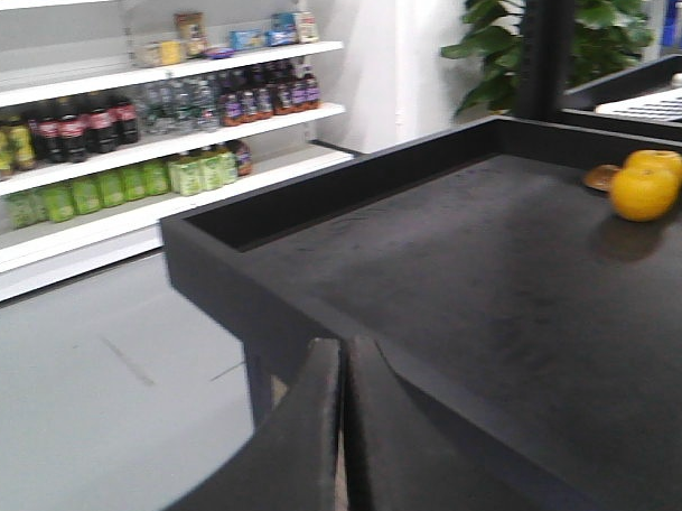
Q1. Given the point at [549, 328] and the point at [271, 53], return the one farther from the camera.
A1. The point at [271, 53].

Q2. Based on this photo, what's the distance between the point at [78, 378] and the point at [271, 53]?
A2. ~1.67 m.

Q3. At what distance from the camera does the point at [411, 64] appear?
A3. ~2.69 m.

Q4. Straight-line distance, the point at [411, 64] to the point at [468, 137]?
A4. ~1.78 m.

Q5. What's farther from the viewpoint: the point at [362, 10] or the point at [227, 212]?
A5. The point at [362, 10].

Q6. What distance separates the point at [78, 378] from the camera?
A6. ~1.70 m.

